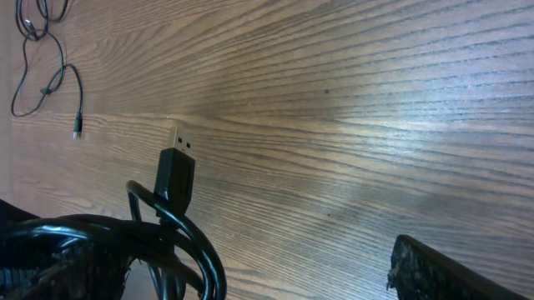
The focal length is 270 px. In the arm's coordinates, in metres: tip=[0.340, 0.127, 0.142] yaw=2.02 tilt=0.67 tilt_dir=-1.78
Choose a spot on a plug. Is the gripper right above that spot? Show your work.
Plug: pixel (173, 187)
Where the gripper would land: (362, 185)
Error right in the image: about -0.045 m
Error up in the image: about 0.016 m
Image right, in the arm's axes = (cos(yaw), sin(yaw)) = (cos(2.02), sin(2.02)) = (-0.434, 0.901)
Image up, in the arm's axes = (-sin(yaw), cos(yaw)) = (-0.901, -0.434)
Move = error right * image right + error up * image up = -0.045 * (-0.434, 0.901) + 0.016 * (-0.901, -0.434) = (0.005, -0.047) m
Goal = tip + move = (0.340, 0.127) + (0.005, -0.047) = (0.345, 0.080) m
Length of the move = sqrt(0.005^2 + (-0.047)^2) = 0.047 m
Lined up (within 0.02 m)? 0.047 >= 0.02, so no
